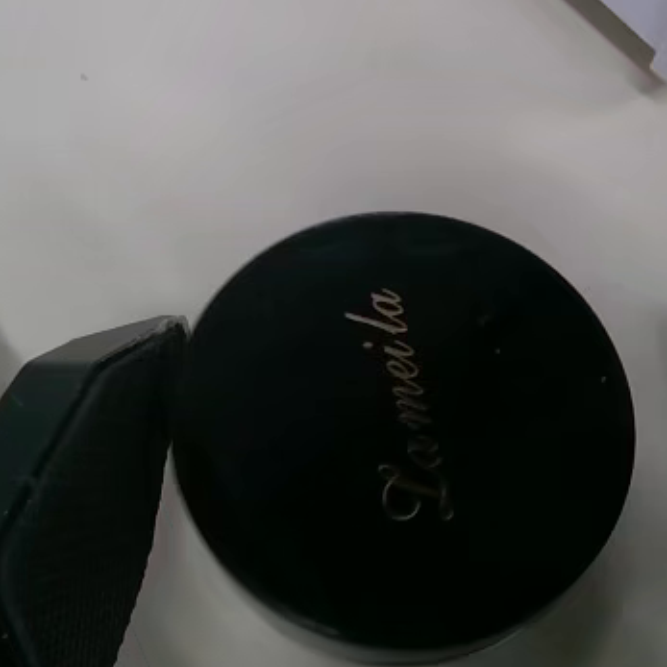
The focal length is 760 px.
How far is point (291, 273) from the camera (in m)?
0.094
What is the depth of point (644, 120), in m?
0.154
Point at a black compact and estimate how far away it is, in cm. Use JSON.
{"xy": [402, 435], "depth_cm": 8.8}
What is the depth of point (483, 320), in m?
0.096
